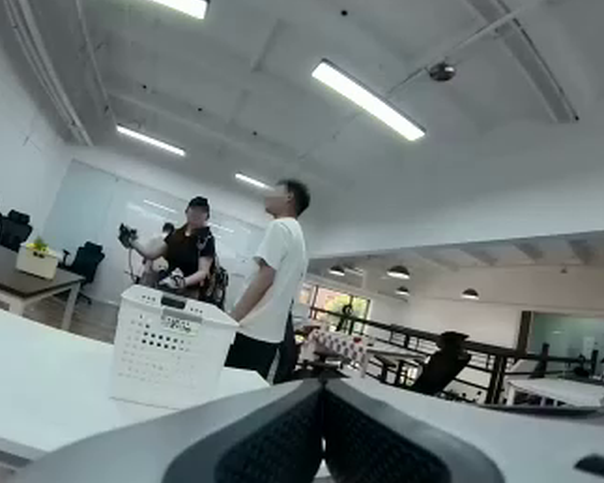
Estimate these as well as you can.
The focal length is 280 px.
So which is further, pixel (333,216) or the basket @ (171,345)?
Pixel (333,216).
How far apart are pixel (333,216) and the basket @ (171,345) in real space, point to point? I need it in meters. Roughly is fine.
5.7 meters.
Is pixel (113,424) more in the foreground than pixel (154,343)? True or false?
True.
What's the depth to pixel (584,276)? I need it in meters. Roughly is fine.
4.6 meters.
pixel (550,131) vs pixel (253,313), which is further away
Pixel (550,131).
